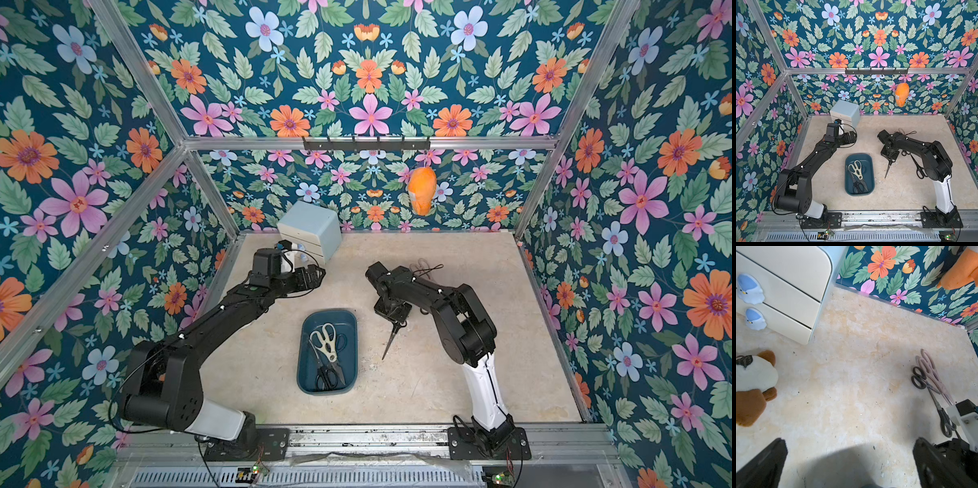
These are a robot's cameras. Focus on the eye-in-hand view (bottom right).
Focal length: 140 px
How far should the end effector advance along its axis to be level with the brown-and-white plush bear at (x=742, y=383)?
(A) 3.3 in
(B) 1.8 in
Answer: (A)
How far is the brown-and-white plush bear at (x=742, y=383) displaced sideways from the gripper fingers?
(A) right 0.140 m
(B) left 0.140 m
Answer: (B)
